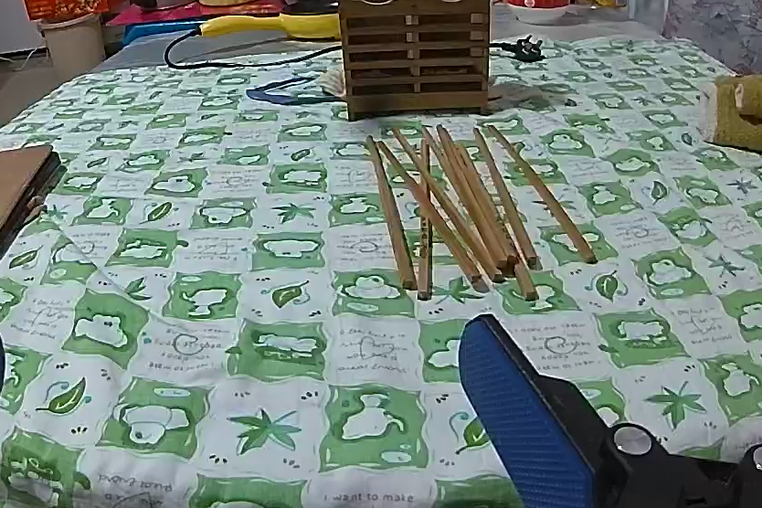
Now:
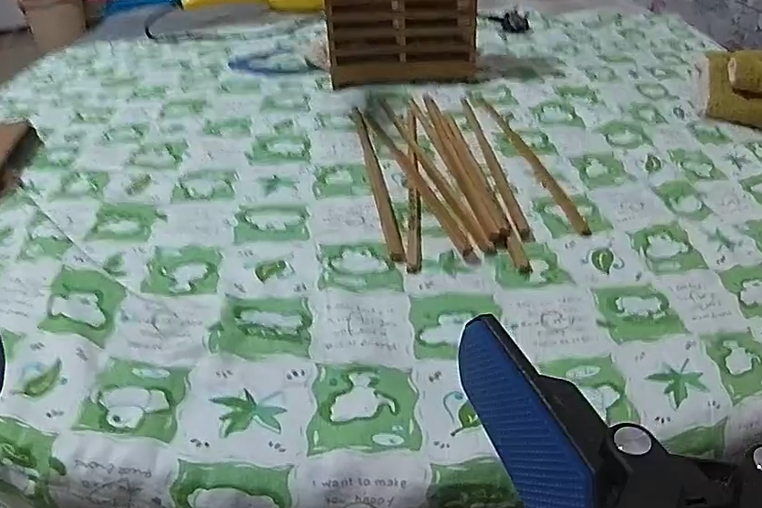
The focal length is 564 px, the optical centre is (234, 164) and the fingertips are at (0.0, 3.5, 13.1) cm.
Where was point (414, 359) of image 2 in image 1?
[422, 382]
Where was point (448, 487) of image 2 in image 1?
[452, 503]
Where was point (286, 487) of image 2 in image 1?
[299, 501]
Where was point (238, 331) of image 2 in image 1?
[255, 354]
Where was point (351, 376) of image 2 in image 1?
[362, 398]
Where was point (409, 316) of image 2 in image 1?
[419, 341]
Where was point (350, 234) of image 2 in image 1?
[363, 261]
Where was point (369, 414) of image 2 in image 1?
[378, 433]
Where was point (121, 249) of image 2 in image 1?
[142, 274]
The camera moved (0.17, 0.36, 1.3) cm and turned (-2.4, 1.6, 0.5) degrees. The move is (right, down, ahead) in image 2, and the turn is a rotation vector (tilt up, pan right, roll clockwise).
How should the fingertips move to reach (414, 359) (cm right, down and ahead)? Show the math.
Match in image 1: (422, 382)
Lens distortion: too large to triangulate
Depth ≈ 22.3 cm
Right of the camera ≈ 7.7 cm
Down from the camera ≈ 8.3 cm
Offset = (right, down, depth) - fingertips = (7.7, 8.3, 22.3) - (0.0, 3.5, 13.1) = (7.7, 4.8, 9.2) cm
Would the fingertips close on that exact spot? no
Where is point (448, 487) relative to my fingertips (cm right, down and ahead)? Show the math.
Match in image 1: (452, 503)
Lens distortion: too large to triangulate
Depth ≈ 16.4 cm
Right of the camera ≈ 7.5 cm
Down from the camera ≈ 11.3 cm
Offset = (right, down, depth) - fingertips = (7.5, 11.3, 16.4) - (0.0, 3.5, 13.1) = (7.5, 7.8, 3.3) cm
Would the fingertips close on that exact spot? no
